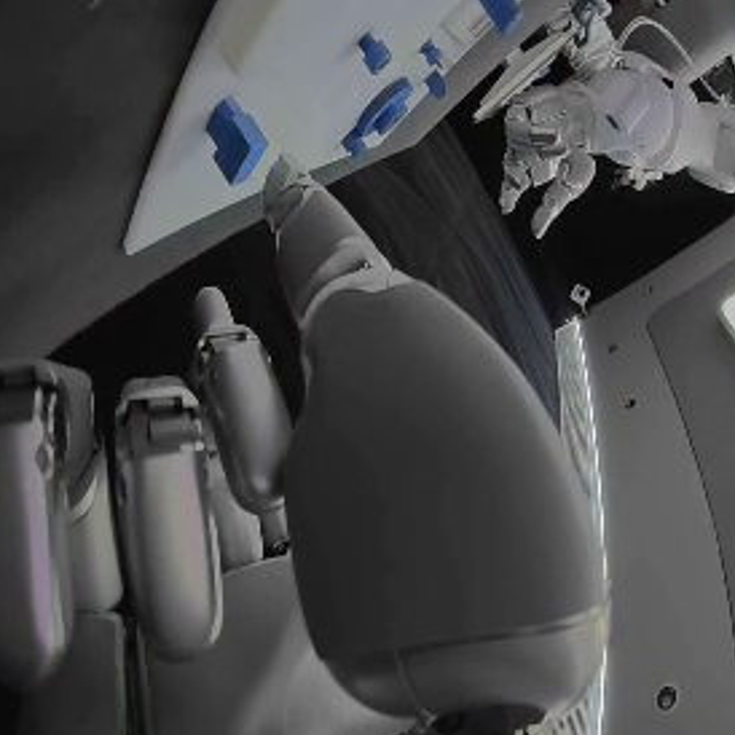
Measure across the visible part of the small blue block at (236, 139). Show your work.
Physical size ≈ 2.0 cm
Edges: (215, 152), (257, 127)
Size in the image = √((257 - 215)² + (152 - 127)²) = 49 px
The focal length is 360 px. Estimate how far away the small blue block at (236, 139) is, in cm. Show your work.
Depth = focal length · physical size / size in the image = 360 · 2.0 / 49 = 14.7 cm
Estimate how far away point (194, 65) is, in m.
0.116
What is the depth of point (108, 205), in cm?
14.9
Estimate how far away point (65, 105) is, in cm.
8.8
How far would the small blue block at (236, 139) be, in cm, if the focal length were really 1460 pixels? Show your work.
Depth = focal length · physical size / size in the image = 1460 · 2.0 / 49 = 59.6 cm
